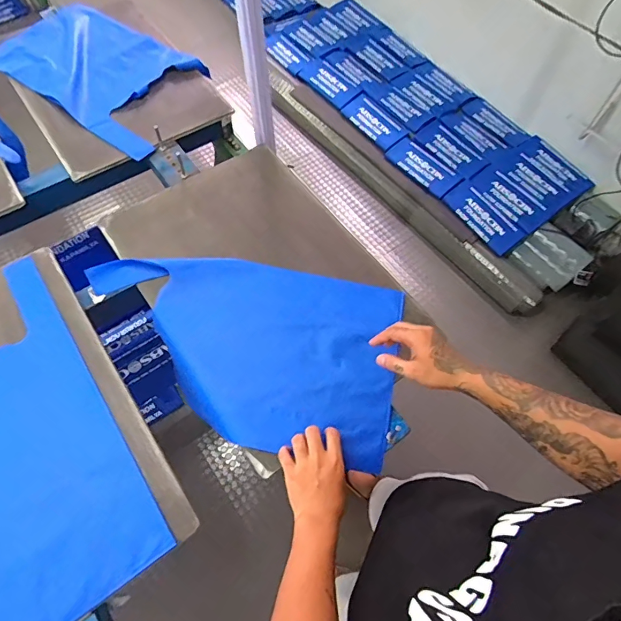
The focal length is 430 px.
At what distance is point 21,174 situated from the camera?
3.416 ft

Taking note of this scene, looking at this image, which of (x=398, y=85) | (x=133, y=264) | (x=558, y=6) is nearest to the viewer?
(x=133, y=264)

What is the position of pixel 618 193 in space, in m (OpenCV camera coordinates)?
(1.238, -0.470, 1.714)

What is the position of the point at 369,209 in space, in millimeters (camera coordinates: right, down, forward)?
(271, -469, 1973)

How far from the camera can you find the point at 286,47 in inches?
83.64

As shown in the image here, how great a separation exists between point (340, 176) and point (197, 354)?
1.520 metres

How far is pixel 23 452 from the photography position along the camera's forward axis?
25.93 inches

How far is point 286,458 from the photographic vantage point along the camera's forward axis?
2.031 ft

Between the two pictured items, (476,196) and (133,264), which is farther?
(476,196)

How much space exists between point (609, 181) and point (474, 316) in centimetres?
75.6

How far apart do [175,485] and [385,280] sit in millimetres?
498

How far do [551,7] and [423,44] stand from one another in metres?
0.922

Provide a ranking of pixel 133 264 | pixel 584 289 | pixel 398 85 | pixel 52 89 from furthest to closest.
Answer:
pixel 398 85, pixel 584 289, pixel 52 89, pixel 133 264

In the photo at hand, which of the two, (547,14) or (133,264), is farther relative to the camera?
(547,14)

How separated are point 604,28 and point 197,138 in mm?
1279

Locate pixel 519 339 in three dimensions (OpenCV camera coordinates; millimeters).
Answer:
(856, 117, 1746)

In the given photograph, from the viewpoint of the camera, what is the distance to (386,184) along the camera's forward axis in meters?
1.922

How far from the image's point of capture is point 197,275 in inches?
31.01

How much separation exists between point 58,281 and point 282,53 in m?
1.836

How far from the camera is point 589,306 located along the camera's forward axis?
1715 millimetres

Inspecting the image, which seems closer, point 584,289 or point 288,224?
point 288,224

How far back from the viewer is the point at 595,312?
5.644 feet

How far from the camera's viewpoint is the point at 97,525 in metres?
0.610
